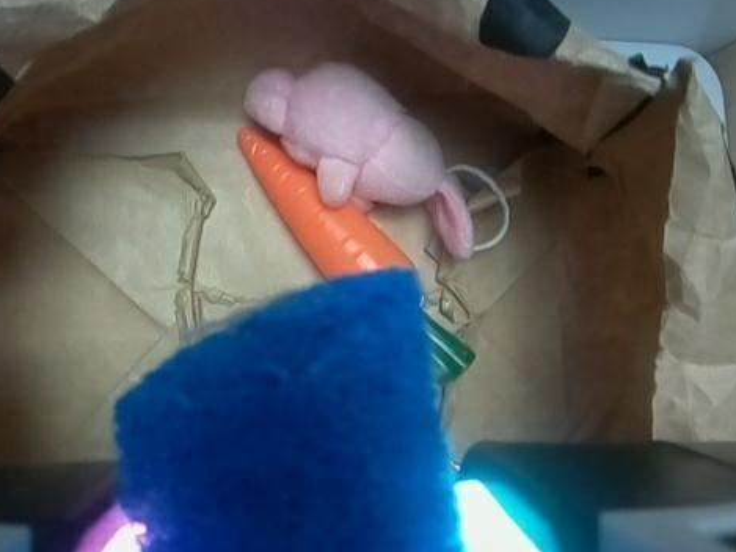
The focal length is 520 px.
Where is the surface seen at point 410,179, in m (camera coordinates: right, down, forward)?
(0.016, -0.036, 0.197)

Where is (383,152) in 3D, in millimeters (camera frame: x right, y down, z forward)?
(6, -44, 192)

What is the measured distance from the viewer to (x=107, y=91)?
19.0 cm

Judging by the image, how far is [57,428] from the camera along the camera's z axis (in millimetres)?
192

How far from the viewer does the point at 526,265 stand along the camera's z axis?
238 millimetres

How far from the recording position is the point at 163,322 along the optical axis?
20.3cm

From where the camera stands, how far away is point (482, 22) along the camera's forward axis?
12.6 centimetres

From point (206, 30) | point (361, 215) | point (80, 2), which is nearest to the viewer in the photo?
point (80, 2)

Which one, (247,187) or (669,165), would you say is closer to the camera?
(669,165)

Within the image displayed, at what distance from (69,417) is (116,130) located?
4.68 inches

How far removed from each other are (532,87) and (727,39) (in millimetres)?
163

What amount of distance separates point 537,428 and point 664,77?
0.17 m

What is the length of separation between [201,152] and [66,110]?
0.180 ft

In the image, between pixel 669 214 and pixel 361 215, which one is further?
pixel 361 215

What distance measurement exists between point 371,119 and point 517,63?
0.214ft

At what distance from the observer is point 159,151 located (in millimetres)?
204

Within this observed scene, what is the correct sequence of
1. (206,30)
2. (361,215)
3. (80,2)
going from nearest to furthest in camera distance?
(80,2), (206,30), (361,215)

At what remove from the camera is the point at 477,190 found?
21.9 centimetres

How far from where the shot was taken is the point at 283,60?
0.646 ft

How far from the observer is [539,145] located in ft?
0.76

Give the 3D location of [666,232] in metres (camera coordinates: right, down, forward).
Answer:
(0.071, -0.010, 0.130)

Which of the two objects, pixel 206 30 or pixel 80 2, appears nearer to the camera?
pixel 80 2

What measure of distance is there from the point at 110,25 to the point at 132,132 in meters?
0.07
